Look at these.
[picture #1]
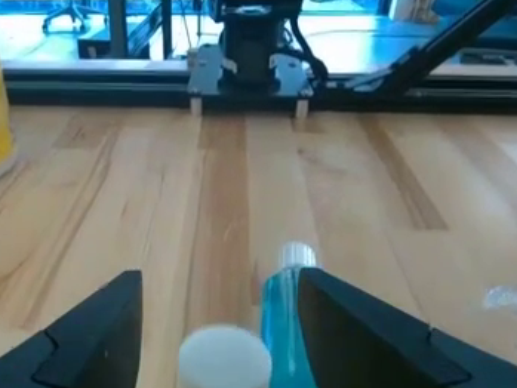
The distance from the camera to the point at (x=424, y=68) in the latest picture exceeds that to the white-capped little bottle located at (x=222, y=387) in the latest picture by 40.5 centimeters.
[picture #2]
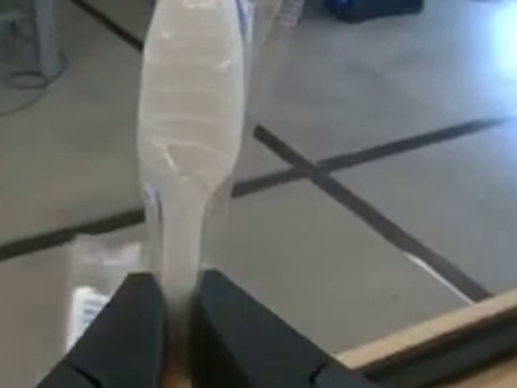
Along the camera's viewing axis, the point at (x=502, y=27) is 383.1 centimeters out.
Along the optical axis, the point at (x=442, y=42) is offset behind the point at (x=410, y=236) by 143.7 centimeters.
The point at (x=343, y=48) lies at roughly 349.8 centimeters from the camera.
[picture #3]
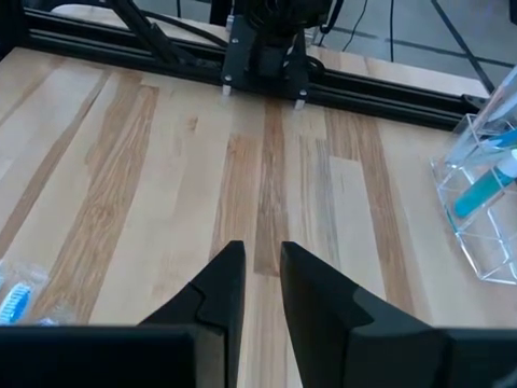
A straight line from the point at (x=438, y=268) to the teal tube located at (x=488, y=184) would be 10.9 centimeters long.
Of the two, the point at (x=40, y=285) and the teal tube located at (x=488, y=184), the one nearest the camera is the point at (x=40, y=285).
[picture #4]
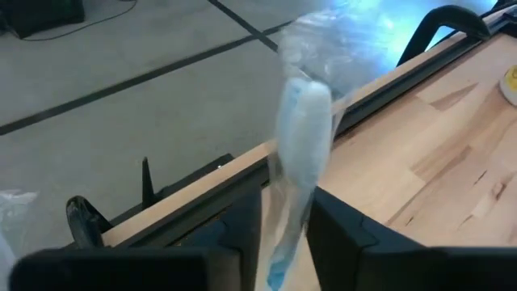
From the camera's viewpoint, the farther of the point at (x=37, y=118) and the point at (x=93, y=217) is the point at (x=37, y=118).
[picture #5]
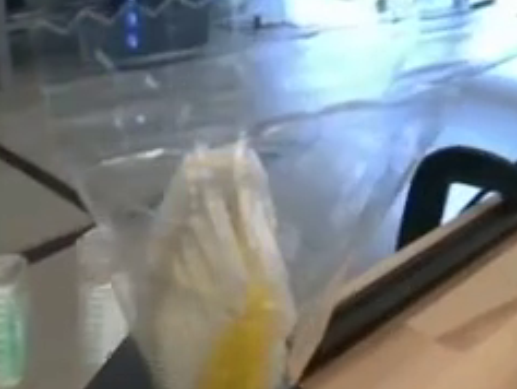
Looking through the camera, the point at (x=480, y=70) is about 360.5 centimeters away.
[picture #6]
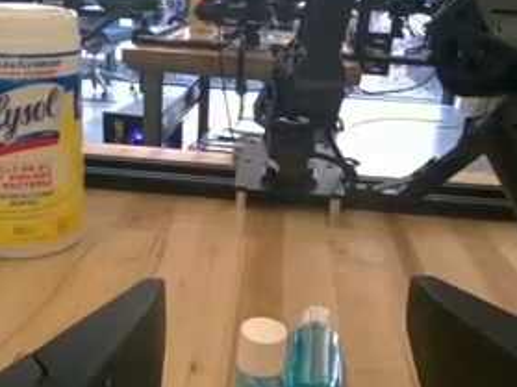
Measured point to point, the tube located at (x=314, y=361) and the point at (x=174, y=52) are 165.9 centimeters apart.
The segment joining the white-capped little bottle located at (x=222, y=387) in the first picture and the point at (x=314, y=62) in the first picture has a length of 45.5 centimeters.
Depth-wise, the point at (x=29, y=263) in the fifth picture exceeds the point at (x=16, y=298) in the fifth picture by 191.1 centimeters.
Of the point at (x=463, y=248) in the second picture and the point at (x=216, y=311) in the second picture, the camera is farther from the point at (x=463, y=248) in the second picture.
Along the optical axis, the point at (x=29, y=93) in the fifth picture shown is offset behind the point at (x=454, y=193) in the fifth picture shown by 279.9 centimeters.
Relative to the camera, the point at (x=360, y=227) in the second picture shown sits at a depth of 217.1 centimeters.
